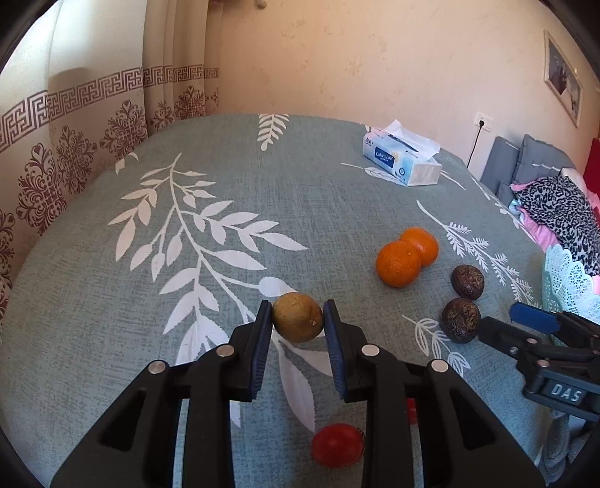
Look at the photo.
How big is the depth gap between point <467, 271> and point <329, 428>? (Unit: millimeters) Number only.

88

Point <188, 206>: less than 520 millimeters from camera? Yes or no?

yes

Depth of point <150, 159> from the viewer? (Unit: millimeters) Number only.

301

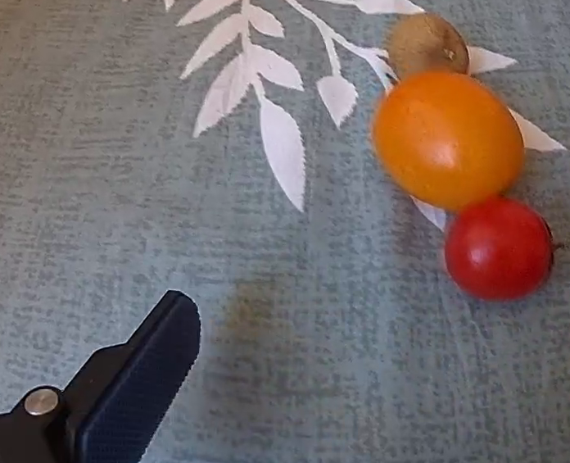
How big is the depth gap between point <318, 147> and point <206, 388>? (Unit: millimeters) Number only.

32

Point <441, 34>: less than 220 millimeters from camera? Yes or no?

yes

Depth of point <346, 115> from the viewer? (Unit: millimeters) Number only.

166

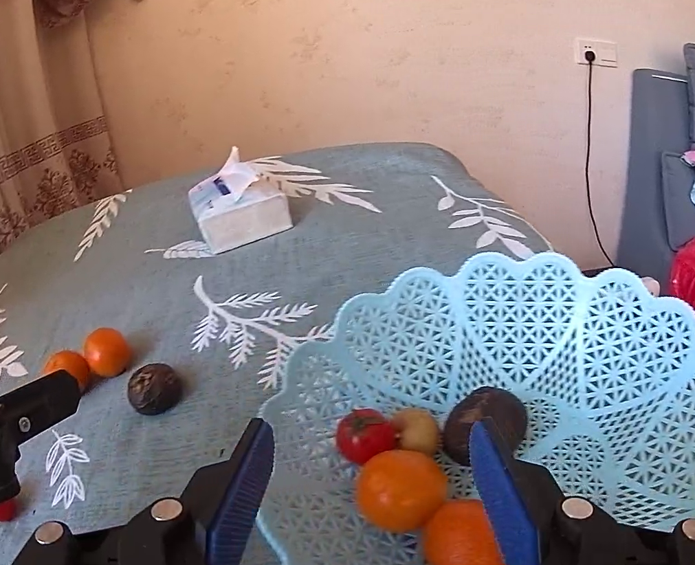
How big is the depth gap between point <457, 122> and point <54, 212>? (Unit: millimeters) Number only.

385

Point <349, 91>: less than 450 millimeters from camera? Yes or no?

no

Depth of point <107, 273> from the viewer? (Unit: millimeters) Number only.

427

